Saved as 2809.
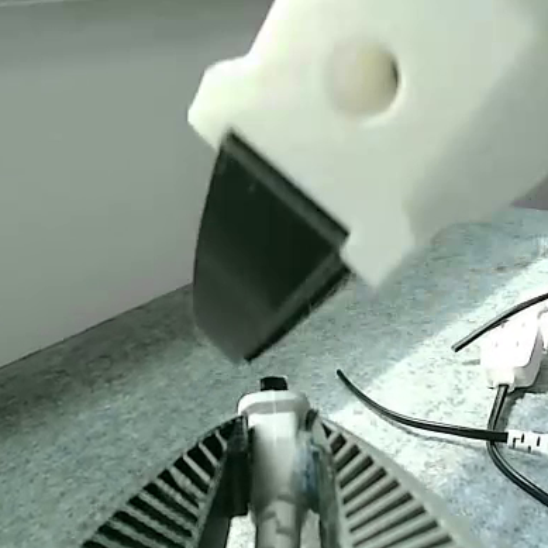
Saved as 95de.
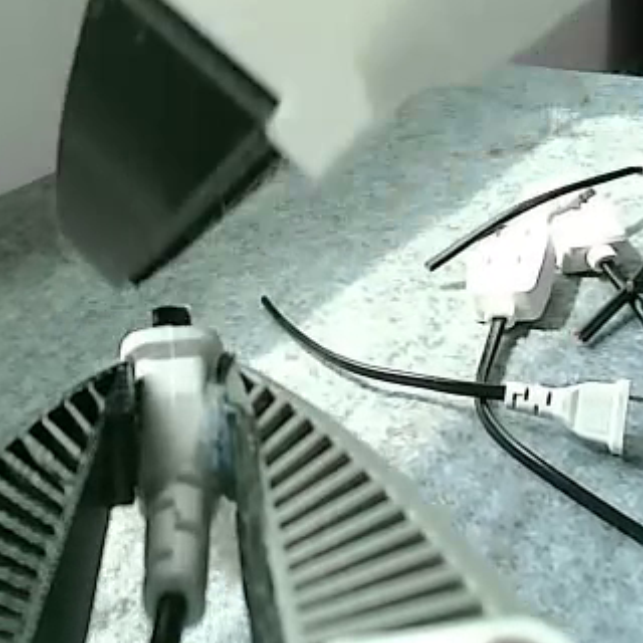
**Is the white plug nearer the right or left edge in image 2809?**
Right

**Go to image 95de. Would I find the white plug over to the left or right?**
Right

